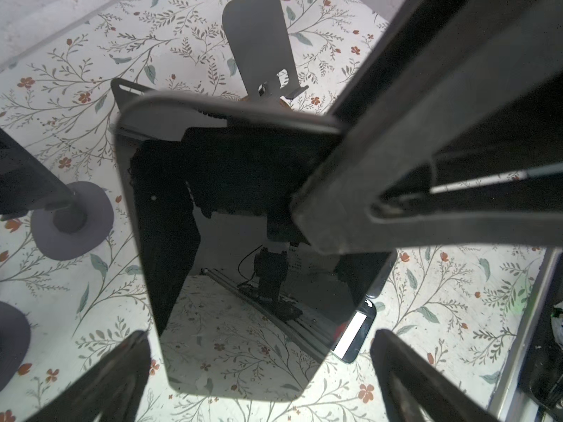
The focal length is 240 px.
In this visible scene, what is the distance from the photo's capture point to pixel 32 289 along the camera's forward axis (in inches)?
8.93

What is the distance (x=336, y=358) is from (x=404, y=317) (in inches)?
3.71

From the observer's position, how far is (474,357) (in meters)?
0.289

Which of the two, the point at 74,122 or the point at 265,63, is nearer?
the point at 265,63

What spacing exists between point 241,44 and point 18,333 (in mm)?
333

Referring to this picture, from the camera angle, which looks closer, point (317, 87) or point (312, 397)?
point (312, 397)

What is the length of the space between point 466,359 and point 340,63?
1.319ft

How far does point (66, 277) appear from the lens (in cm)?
23.5

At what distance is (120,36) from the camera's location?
322 millimetres

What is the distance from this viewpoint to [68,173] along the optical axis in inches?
10.29

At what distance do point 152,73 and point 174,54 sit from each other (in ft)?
0.138

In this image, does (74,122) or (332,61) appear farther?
(332,61)

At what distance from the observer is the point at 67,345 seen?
0.722 ft

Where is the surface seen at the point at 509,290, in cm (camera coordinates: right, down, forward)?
(29.0, 9.5, 32.0)

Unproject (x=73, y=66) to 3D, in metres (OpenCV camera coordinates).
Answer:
(-0.279, -0.182, 0.299)

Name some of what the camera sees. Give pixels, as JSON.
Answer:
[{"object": "glossy black phone", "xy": [232, 310]}]

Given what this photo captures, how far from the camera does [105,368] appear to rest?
0.069m

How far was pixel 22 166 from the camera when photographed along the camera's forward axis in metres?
0.162
